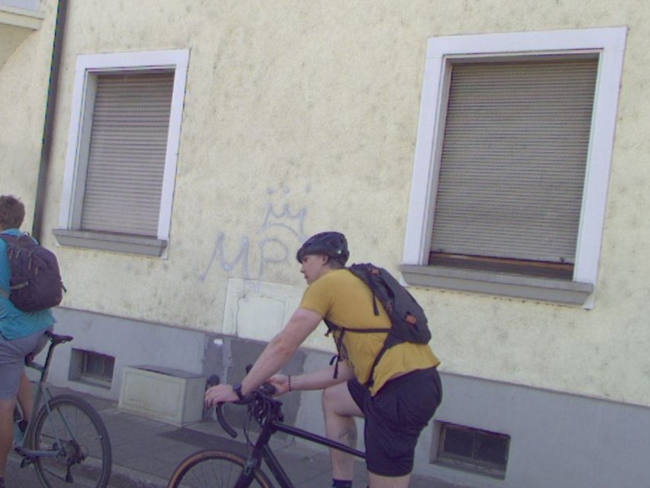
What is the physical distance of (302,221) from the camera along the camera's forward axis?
7406mm

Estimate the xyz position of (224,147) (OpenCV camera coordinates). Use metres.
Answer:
(-1.01, -0.92, 7.85)

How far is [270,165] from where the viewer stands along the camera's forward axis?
7.62 metres

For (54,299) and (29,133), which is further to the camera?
(29,133)

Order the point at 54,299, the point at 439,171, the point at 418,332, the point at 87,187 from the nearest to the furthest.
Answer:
the point at 418,332 < the point at 54,299 < the point at 439,171 < the point at 87,187

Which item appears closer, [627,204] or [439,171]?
[627,204]

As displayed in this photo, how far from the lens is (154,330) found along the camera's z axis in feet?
25.9

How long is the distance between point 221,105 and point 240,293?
1823mm

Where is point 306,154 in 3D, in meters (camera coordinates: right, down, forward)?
(-0.19, -0.80, 7.46)

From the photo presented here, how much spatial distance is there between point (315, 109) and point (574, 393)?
3.24 m

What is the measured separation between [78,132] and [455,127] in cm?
414

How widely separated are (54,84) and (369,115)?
148 inches

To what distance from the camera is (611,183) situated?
21.1 ft

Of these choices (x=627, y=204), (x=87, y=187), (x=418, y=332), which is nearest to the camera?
(x=418, y=332)

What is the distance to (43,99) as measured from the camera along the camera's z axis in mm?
8875

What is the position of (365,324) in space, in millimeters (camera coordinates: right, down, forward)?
(174, 351, 3605)

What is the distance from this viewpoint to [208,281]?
777 cm

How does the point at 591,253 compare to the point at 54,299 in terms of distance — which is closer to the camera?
the point at 54,299

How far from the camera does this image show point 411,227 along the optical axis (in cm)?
703

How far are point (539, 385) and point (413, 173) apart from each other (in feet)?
6.47

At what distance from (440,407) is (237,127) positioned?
4.74m

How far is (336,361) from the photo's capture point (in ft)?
13.0

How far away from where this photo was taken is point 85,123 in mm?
8655
